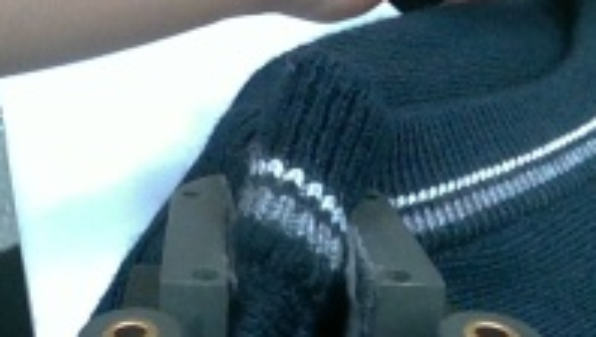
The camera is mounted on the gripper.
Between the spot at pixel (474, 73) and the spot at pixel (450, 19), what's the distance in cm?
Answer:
Going straight from the spot at pixel (474, 73) to the spot at pixel (450, 19) covers 1.7 cm.
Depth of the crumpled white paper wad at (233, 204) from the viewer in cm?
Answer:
I can't spot any crumpled white paper wad.
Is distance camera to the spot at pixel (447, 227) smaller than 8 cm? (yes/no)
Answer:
no
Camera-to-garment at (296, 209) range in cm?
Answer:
The garment at (296, 209) sits 9.6 cm from the camera.
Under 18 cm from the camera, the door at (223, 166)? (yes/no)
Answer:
There isn't a door in this view.
